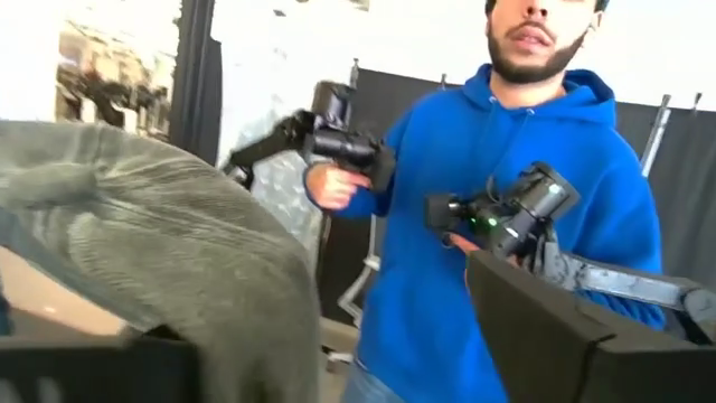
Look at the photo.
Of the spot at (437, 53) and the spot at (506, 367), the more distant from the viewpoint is the spot at (437, 53).
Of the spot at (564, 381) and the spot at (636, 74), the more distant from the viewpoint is the spot at (636, 74).
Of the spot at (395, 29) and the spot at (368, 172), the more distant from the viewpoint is the spot at (395, 29).
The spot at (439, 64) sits 6.9 ft from the camera.
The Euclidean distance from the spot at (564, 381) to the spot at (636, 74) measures 7.9 ft.
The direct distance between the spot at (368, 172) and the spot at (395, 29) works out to 6.2 ft.
